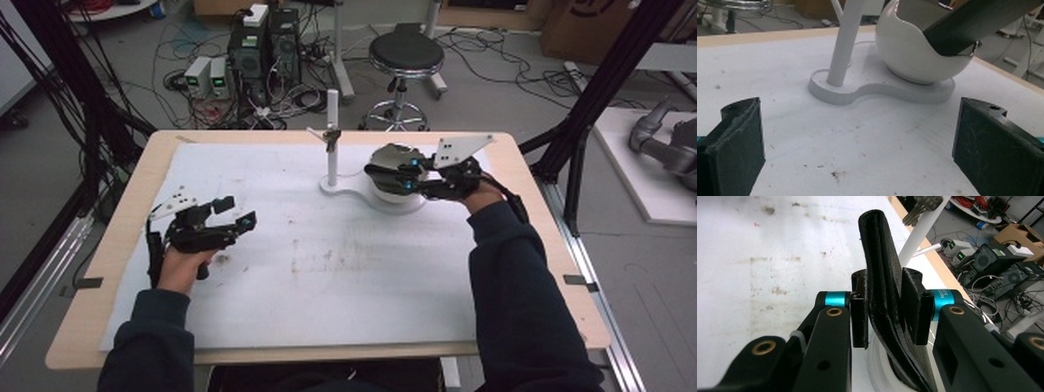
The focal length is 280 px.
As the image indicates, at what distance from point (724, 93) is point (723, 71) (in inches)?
1.79

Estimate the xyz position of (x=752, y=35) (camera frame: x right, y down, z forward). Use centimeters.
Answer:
(-18.0, -9.5, 41.3)

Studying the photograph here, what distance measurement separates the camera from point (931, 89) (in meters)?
0.40

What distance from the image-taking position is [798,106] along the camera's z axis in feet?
0.95

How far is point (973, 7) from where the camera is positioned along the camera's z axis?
298 millimetres

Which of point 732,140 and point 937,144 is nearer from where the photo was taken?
point 732,140

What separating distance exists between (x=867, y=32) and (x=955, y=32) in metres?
0.29

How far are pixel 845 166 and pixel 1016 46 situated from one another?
13.152ft

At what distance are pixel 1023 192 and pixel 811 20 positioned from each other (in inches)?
108.45

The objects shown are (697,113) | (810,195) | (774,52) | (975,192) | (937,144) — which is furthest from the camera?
(774,52)

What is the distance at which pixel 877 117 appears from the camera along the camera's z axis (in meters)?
0.32

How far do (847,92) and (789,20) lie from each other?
7.840 feet

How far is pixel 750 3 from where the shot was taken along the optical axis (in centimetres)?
100.8

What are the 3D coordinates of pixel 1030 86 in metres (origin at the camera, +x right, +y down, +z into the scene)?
(0.323, -0.023, 0.619)

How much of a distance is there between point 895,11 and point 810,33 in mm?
186

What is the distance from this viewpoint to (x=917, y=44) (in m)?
0.35

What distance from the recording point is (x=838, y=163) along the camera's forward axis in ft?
0.78

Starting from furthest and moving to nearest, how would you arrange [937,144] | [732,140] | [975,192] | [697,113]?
[937,144] > [975,192] > [697,113] > [732,140]

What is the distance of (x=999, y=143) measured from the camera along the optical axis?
85mm

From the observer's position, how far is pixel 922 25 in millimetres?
430

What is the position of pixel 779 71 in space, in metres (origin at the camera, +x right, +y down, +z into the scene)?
(-0.114, -0.032, 0.341)

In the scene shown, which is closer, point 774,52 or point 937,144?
point 937,144
